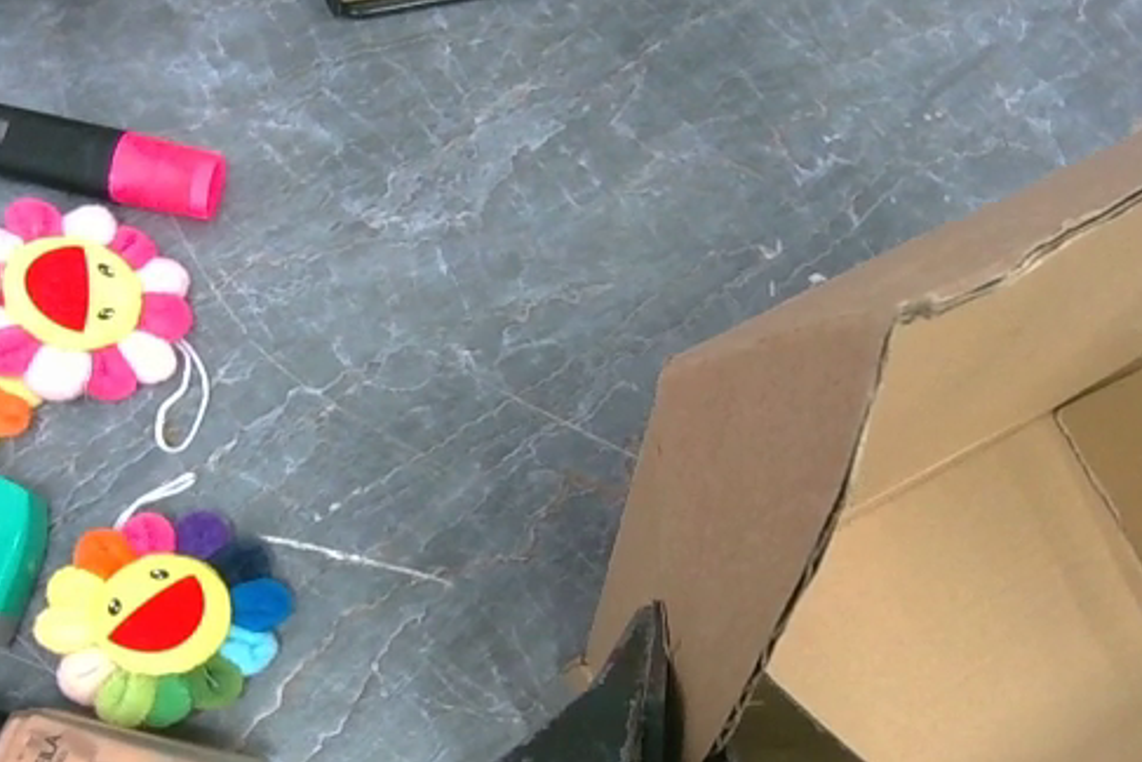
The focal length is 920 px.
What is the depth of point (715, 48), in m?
0.429
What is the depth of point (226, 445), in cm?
32.8
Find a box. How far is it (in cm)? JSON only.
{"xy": [929, 502], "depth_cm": 39.5}
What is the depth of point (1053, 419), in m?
0.419
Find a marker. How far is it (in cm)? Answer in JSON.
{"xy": [130, 168], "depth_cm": 32.4}
